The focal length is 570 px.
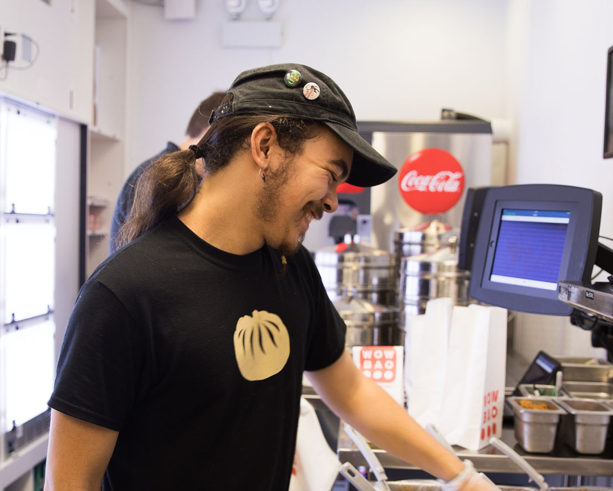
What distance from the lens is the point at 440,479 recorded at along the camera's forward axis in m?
1.25

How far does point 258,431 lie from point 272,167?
0.48m

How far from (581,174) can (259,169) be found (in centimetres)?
177

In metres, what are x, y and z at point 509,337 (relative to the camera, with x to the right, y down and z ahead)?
(1.28, 0.58, 3.57)

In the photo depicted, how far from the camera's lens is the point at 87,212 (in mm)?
3855

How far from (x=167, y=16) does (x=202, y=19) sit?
0.94 ft

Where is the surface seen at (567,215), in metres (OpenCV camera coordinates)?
(0.62, -0.07, 1.35)

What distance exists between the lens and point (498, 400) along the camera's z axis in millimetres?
1687

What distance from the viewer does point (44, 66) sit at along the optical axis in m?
3.23

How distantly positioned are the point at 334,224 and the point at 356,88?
135cm

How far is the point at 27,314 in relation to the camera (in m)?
3.15

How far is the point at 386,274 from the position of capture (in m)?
2.96

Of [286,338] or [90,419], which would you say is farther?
[286,338]

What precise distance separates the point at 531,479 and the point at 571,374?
2.14 feet

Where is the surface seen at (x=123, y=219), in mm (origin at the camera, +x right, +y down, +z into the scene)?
(-489, -70, 1512)

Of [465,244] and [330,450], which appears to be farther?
[465,244]

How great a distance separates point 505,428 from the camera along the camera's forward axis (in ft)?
6.02

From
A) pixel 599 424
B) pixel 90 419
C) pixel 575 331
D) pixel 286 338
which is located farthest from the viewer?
pixel 575 331

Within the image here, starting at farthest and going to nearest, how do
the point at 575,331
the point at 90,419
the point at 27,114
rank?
the point at 27,114, the point at 575,331, the point at 90,419

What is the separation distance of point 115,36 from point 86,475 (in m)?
4.61

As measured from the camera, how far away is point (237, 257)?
1039 mm

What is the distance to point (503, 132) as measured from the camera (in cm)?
409

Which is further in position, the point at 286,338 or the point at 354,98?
the point at 354,98
